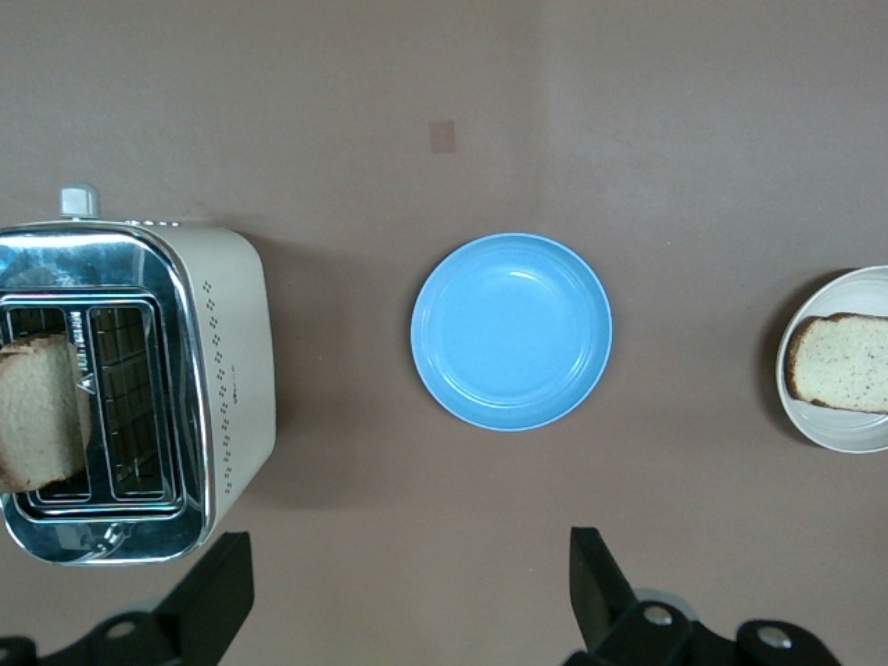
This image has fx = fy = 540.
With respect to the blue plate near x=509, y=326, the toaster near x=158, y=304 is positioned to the left in the frame.
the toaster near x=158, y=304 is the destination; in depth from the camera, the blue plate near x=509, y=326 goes closer
